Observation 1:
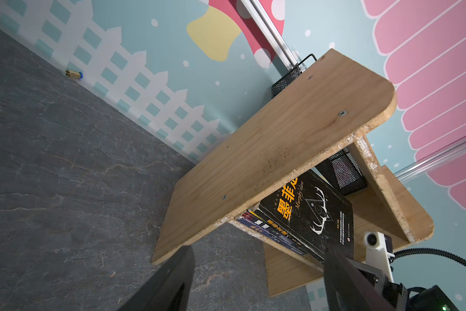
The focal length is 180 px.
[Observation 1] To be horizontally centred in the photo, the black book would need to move left.
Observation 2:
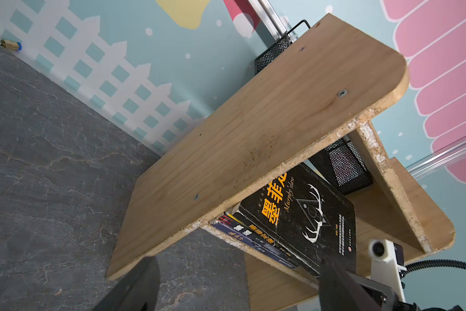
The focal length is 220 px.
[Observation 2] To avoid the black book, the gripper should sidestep left.
